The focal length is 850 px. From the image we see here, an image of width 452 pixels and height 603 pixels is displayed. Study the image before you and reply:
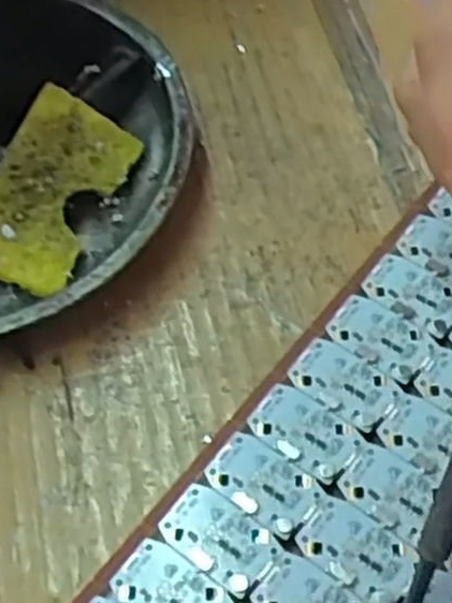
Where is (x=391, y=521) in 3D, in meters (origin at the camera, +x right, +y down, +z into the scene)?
(0.042, 0.056, 0.210)

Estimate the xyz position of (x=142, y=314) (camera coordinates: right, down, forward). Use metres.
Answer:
(-0.025, 0.004, 0.257)

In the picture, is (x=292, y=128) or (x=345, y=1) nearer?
(x=292, y=128)

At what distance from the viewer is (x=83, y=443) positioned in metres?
0.235

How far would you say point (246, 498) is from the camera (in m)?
0.216

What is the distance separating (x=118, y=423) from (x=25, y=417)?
0.087 feet

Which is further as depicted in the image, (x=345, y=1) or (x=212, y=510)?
(x=345, y=1)

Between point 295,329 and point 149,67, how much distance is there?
106 millimetres

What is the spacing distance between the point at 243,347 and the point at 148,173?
0.068m

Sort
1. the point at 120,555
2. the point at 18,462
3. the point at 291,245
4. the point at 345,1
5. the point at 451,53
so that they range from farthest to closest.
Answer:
the point at 345,1 > the point at 291,245 > the point at 18,462 > the point at 120,555 > the point at 451,53

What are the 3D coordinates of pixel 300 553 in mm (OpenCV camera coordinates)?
(18, 63, 208)

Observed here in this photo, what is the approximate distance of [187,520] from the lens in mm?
215

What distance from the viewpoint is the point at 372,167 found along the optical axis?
28.1cm

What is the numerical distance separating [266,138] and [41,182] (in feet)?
0.258

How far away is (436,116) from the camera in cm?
17.4

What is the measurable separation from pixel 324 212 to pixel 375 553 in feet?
0.367

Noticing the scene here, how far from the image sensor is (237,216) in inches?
10.75

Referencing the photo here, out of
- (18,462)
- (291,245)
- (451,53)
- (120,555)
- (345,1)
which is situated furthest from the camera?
(345,1)

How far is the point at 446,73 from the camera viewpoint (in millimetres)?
169

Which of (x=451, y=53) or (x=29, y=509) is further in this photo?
(x=29, y=509)

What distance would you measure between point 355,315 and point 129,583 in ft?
0.315

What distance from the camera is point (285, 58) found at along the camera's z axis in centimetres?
31.0

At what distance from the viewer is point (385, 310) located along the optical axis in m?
0.243
